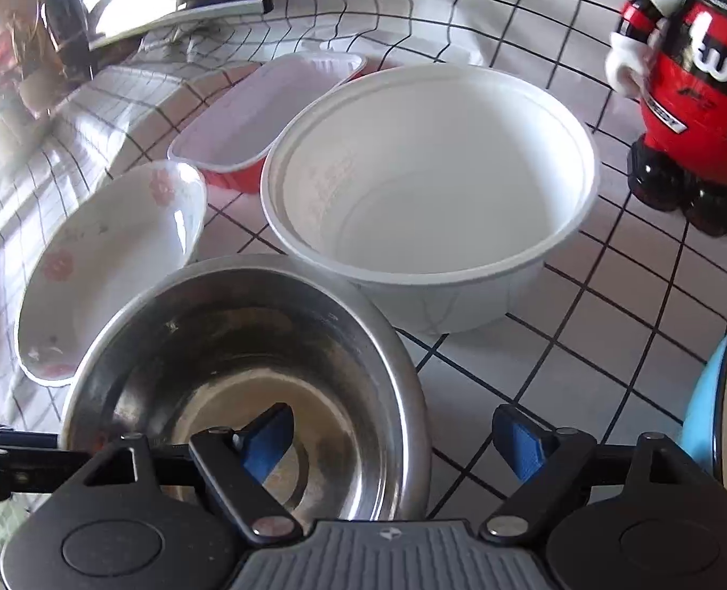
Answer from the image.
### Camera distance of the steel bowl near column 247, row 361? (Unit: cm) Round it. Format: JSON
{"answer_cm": 19}

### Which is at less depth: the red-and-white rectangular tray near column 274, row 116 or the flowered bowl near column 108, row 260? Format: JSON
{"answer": "flowered bowl"}

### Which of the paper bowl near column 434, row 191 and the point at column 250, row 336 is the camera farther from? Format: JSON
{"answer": "paper bowl near column 434, row 191"}

